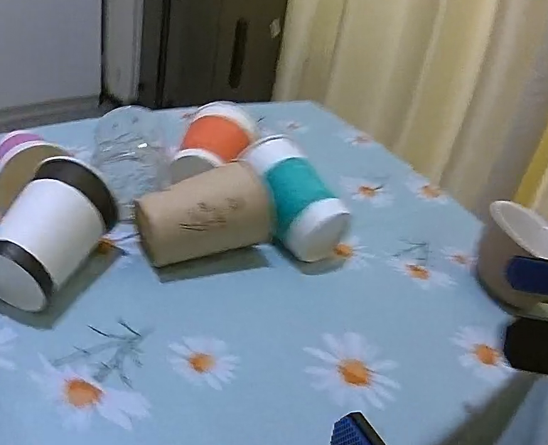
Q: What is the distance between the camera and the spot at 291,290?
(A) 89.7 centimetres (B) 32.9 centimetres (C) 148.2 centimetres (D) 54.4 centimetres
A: B
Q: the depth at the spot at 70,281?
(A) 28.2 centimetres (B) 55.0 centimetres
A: A
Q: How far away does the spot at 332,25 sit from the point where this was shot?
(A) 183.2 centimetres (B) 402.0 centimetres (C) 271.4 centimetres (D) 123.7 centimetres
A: D
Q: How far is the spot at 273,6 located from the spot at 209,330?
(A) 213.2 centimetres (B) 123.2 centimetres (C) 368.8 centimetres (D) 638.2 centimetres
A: B
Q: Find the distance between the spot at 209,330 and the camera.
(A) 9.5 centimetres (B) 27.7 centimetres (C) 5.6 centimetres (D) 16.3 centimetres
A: B
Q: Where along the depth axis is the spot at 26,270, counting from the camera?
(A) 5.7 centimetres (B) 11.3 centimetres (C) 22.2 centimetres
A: C
